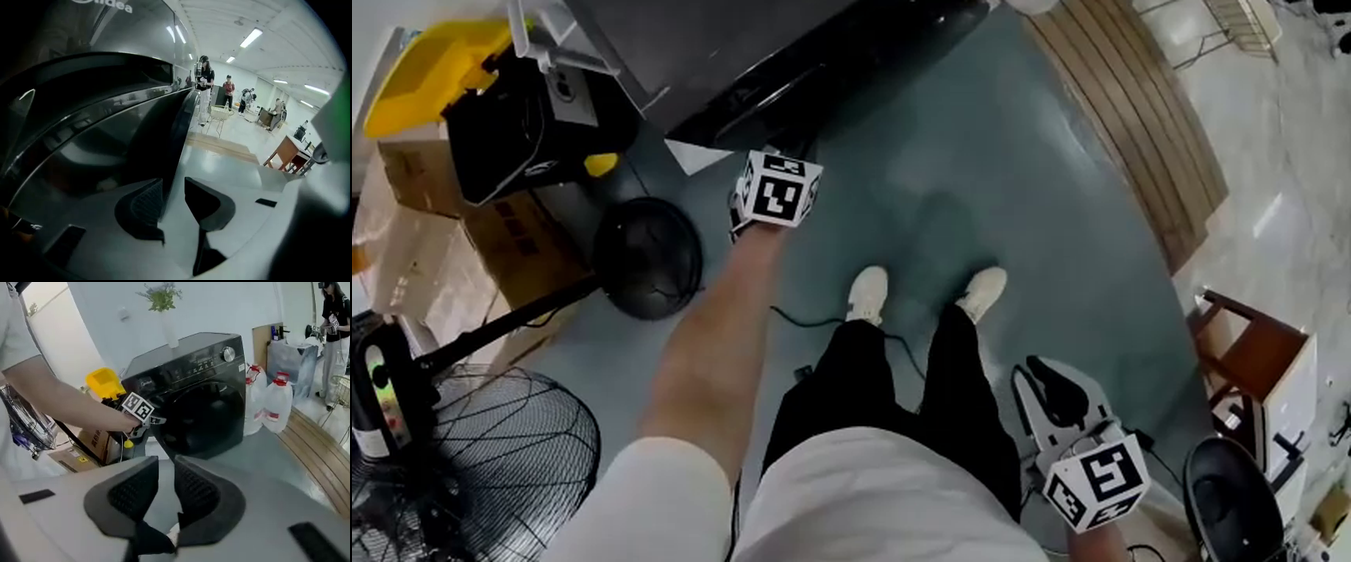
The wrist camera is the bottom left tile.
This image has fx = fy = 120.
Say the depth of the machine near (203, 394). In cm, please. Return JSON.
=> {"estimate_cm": 56.0}
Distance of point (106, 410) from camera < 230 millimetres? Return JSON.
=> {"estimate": false}
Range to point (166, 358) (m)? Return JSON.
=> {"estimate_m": 0.475}
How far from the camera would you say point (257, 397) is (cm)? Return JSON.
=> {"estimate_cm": 75.9}
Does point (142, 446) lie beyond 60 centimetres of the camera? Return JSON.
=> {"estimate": true}
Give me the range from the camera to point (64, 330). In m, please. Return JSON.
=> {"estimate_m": 0.782}
